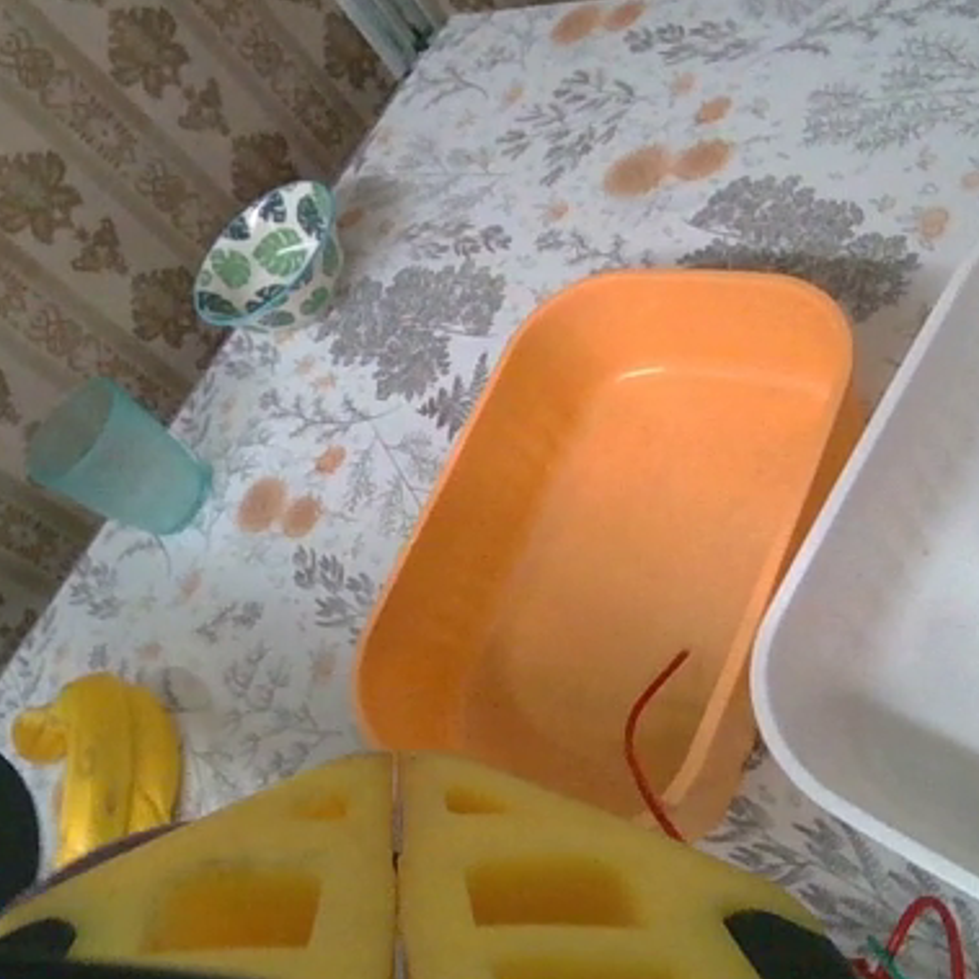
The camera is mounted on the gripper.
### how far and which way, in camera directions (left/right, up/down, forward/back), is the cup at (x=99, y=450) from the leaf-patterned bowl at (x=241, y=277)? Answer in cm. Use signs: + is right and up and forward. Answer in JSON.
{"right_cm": -6.5, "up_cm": -12.2, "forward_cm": -13.9}

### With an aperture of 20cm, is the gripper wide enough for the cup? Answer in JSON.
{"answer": true}

